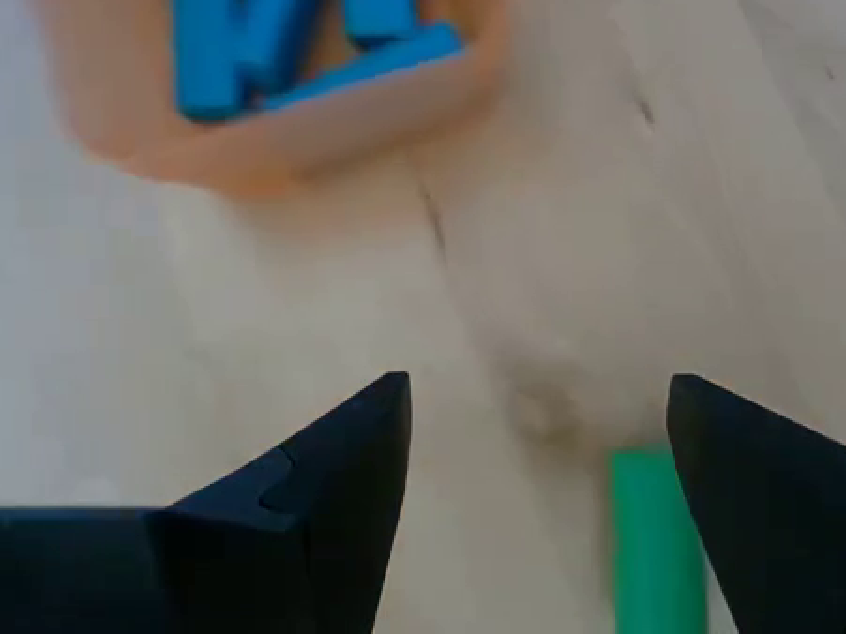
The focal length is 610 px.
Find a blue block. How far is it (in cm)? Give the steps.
Position in the image: (434, 44)
Edges: (265, 106), (456, 34)
Size in pixels = √((456 - 265)² + (106 - 34)²) = 204 px
Physical size ≈ 7.4 cm
Distance = focal length × physical size / size in pixels = 610 × 7.4 / 204 = 22.1 cm
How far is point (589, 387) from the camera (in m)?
0.22
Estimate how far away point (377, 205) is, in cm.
22.6
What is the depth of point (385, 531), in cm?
8.9
